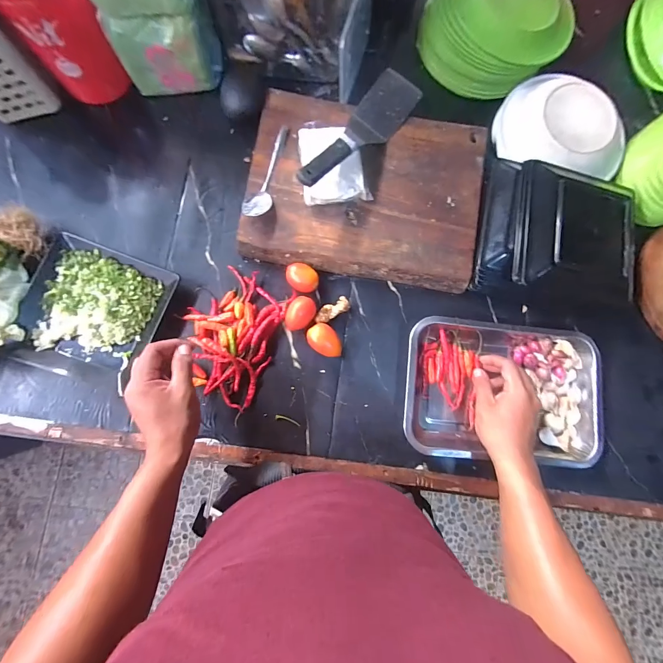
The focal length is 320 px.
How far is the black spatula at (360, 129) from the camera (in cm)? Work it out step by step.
Endpoints: (403, 76), (309, 187)
True span ~ 22.4 cm
Span in the image = sqrt((403 - 309)**2 + (187 - 76)**2) = 145 px
Distance from the camera = focal length * true span / span in the image = 320 * 22.4 / 145 = 49.4 cm
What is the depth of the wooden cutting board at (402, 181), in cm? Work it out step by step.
Endpoints: (248, 172), (478, 213)
True span ~ 38.2 cm
Span in the image = sqrt((478 - 248)**2 + (213 - 172)**2) = 234 px
Distance from the camera = focal length * true span / span in the image = 320 * 38.2 / 234 = 52.2 cm
